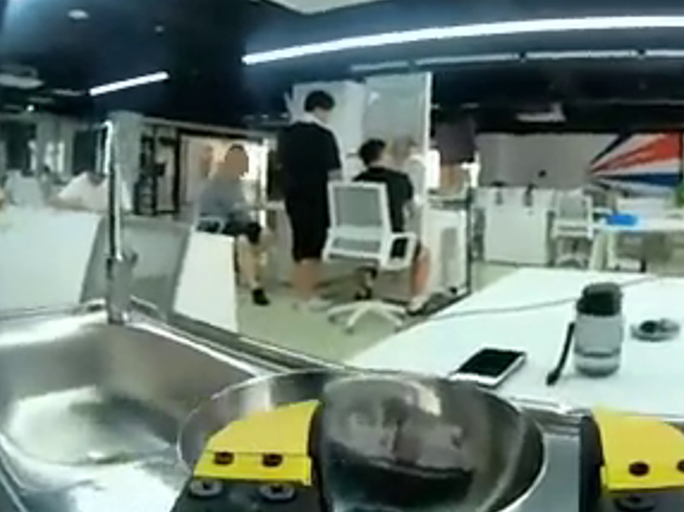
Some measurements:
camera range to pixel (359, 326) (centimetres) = 357
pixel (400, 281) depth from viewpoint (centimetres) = 389
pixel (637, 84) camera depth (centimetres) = 421
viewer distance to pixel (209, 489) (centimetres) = 8
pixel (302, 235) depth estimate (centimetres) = 387
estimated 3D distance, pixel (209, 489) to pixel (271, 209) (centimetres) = 451
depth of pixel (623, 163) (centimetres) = 429
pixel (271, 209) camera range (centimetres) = 453
